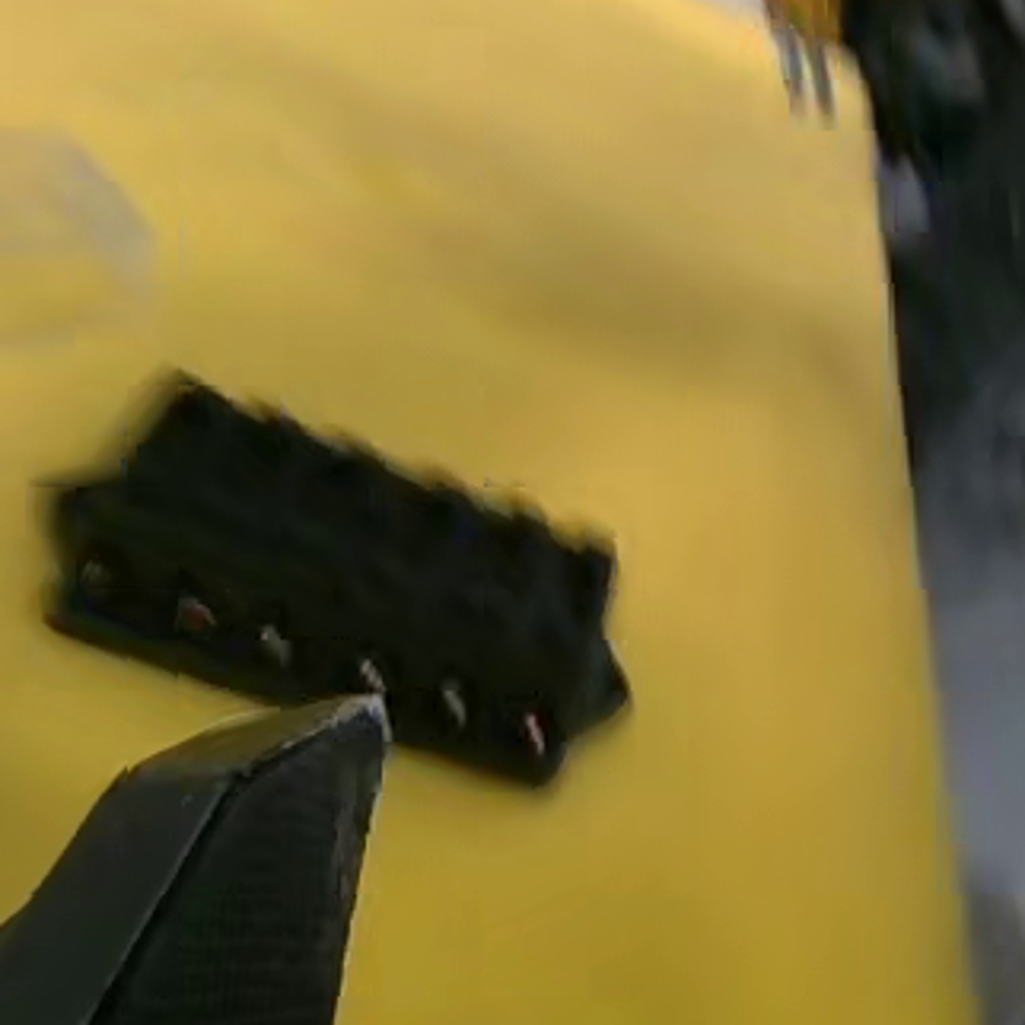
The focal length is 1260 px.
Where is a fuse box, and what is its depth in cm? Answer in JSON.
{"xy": [339, 577], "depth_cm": 20.7}
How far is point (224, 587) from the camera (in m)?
0.20
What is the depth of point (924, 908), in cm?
23.8
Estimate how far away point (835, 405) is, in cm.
34.6
